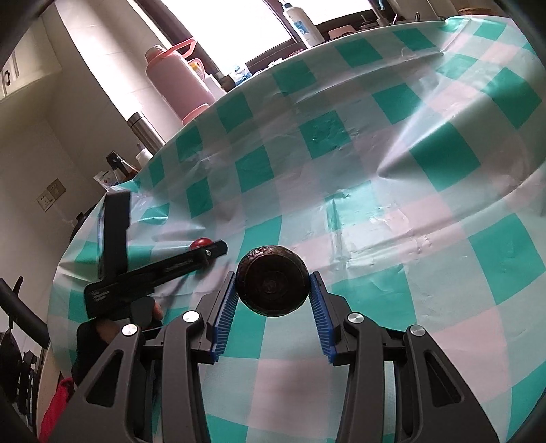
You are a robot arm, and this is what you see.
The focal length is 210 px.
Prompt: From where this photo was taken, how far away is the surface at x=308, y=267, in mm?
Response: 178 mm

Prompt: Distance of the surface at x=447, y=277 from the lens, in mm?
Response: 99 mm

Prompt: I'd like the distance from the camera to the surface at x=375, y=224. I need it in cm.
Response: 17 cm

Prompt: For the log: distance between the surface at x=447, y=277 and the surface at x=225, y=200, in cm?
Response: 30 cm

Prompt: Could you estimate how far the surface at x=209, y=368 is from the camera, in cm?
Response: 15 cm

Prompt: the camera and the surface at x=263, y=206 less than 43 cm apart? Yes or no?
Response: Yes

